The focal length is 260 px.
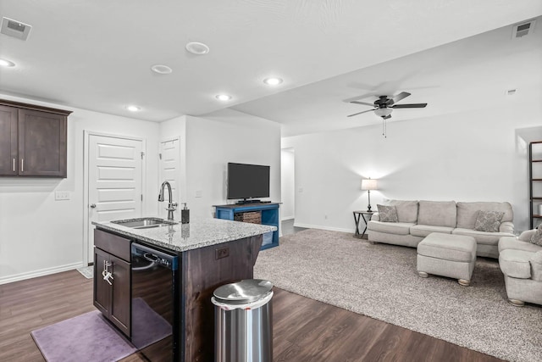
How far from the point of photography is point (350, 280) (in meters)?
3.41

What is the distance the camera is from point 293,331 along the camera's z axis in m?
2.28

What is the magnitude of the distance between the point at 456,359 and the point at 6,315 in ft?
13.0

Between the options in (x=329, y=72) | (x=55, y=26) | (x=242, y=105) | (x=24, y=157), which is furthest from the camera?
(x=242, y=105)

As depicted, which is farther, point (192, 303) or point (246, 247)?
point (246, 247)

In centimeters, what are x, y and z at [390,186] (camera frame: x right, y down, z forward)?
(282, 14, 620)

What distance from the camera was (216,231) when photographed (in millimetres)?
2004

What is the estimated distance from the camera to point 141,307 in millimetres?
1882

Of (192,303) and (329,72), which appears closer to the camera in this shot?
(192,303)

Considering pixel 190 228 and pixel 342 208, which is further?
pixel 342 208

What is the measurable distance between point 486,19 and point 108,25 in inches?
105

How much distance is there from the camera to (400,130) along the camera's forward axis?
606 centimetres

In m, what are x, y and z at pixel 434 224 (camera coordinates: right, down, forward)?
(3.20, 0.84, 5.14)

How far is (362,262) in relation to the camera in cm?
418

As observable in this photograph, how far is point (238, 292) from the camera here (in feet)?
5.16

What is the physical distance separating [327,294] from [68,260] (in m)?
3.80

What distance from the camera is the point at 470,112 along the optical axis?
5219 mm

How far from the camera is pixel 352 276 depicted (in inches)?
139

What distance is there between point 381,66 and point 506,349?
2.85 m

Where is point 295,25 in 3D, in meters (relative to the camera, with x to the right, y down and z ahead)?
(0.18, -1.12, 1.91)

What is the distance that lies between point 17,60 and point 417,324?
4.42 meters

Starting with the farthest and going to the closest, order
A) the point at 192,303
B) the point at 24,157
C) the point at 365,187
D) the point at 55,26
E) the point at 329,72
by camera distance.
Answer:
the point at 365,187, the point at 24,157, the point at 329,72, the point at 55,26, the point at 192,303

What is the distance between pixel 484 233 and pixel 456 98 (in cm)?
225
